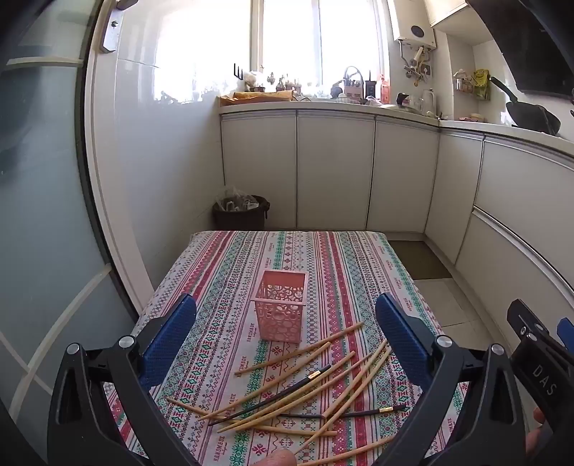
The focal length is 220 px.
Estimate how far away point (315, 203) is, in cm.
116.8
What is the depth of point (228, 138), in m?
1.04
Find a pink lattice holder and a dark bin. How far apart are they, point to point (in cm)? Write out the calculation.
Pink lattice holder: pixel (273, 319), depth: about 30.6 cm
Dark bin: pixel (250, 220), depth: about 97.1 cm
Offset across the image: about 23.5 cm
Depth offset = 97.1 - 30.6 = 66.5 cm
Straight-line distance = sqrt(offset across the image^2 + depth offset^2) = sqrt(23.5^2 + 66.5^2) = 70.5 cm
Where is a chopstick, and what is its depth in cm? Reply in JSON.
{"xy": [333, 337], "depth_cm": 33.6}
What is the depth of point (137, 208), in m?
0.50
